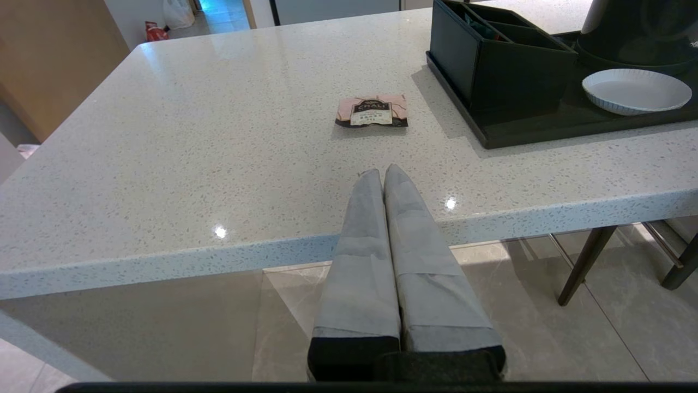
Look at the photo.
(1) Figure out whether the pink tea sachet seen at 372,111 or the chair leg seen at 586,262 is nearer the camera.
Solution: pink tea sachet
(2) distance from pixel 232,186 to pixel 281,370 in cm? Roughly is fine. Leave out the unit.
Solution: 92
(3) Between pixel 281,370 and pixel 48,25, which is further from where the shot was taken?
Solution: pixel 48,25
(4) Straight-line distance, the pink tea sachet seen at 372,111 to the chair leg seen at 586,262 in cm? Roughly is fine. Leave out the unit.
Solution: 88
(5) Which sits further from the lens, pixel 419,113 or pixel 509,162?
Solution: pixel 419,113
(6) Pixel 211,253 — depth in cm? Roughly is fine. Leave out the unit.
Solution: 32
